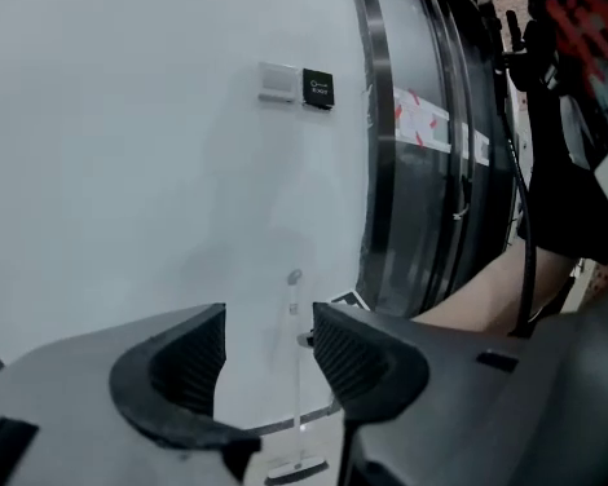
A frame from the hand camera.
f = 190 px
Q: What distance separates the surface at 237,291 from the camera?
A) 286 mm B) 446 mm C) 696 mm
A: B)
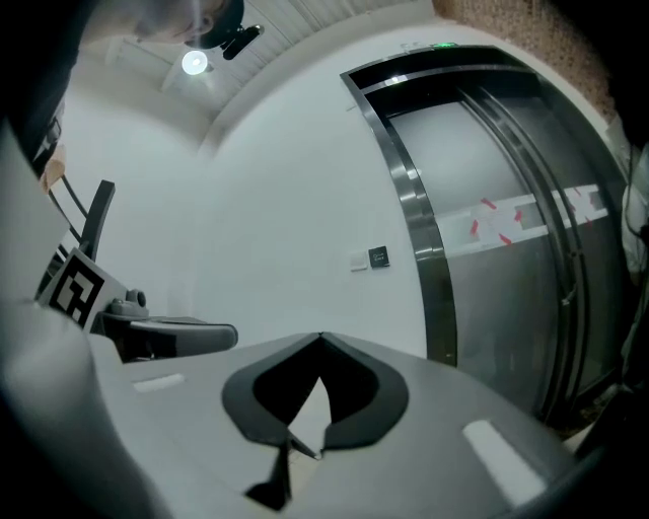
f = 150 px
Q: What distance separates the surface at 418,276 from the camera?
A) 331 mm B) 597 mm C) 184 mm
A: B)
